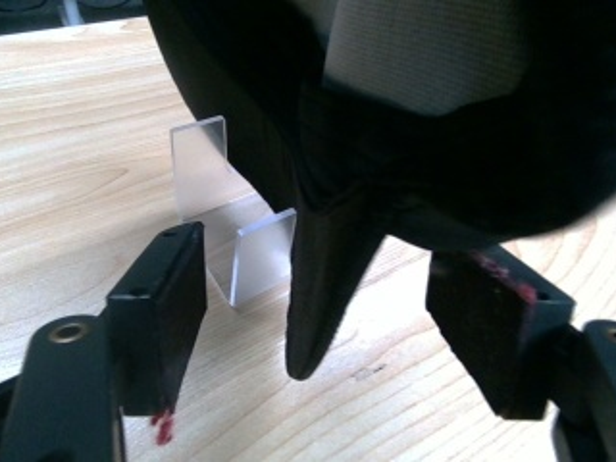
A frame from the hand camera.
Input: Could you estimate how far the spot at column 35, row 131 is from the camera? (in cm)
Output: 25.1
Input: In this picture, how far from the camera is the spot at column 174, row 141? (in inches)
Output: 7.3
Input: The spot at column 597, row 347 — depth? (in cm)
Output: 6.5
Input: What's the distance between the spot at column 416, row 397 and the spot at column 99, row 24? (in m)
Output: 0.360
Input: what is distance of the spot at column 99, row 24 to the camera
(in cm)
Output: 33.0
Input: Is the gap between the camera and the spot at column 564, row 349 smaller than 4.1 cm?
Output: no
